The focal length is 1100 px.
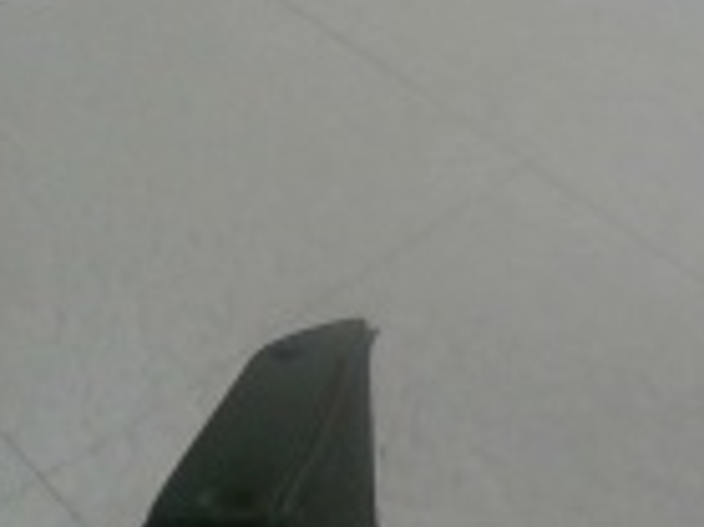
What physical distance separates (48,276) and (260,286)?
0.101 ft

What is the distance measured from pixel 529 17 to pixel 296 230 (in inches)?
2.90

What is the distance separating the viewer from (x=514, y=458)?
0.475 feet

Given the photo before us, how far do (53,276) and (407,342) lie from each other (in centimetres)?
5.3

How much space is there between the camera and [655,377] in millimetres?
154

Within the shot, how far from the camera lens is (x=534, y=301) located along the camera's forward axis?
0.164 meters

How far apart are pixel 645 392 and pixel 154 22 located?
118 millimetres

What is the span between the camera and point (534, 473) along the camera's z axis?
0.469 ft

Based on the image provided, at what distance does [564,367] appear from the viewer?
15.5 cm

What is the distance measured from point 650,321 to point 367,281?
43 millimetres

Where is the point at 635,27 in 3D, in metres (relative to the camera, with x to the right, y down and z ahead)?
(0.056, -0.046, 0.215)

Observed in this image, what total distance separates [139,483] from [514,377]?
0.052 meters

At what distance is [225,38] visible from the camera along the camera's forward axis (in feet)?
0.698

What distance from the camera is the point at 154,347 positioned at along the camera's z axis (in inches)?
6.30

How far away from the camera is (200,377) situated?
0.156 m

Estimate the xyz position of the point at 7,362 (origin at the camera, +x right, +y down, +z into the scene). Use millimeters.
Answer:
(-46, 14, 159)

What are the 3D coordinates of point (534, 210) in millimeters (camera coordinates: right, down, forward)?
(30, -9, 179)

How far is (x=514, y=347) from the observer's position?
15.8 centimetres
